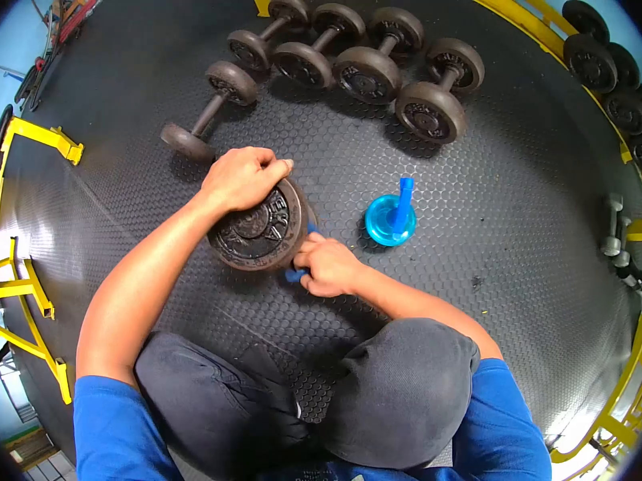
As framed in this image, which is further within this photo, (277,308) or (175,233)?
(277,308)

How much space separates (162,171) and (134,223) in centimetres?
17.6

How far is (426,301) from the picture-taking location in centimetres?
33.6

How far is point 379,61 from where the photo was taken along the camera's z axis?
1.193 feet

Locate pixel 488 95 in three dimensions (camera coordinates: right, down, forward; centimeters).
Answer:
(47.0, -40.0, 47.9)

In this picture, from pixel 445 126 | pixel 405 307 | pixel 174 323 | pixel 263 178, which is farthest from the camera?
pixel 174 323

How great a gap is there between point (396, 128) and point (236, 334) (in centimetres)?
60.7

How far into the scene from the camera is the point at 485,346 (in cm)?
26.4

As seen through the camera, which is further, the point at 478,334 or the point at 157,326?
the point at 157,326

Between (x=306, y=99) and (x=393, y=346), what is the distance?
0.552m

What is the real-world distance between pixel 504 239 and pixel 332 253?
0.431 meters

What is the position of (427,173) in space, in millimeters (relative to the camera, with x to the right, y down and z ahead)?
(235, -147, 495)

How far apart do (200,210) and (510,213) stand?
0.637 meters

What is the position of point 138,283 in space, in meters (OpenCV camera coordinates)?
(-0.166, 0.040, 0.178)

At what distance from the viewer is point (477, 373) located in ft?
0.713

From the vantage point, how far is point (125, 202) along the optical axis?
57.4 cm

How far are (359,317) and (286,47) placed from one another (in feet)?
1.960

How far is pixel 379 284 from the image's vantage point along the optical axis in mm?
352

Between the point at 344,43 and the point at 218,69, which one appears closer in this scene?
the point at 218,69

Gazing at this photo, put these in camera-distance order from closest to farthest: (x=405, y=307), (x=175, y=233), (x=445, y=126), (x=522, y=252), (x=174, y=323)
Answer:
1. (x=175, y=233)
2. (x=405, y=307)
3. (x=445, y=126)
4. (x=522, y=252)
5. (x=174, y=323)

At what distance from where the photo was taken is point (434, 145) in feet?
1.620

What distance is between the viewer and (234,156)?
0.915 ft

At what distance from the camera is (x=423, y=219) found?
495 mm
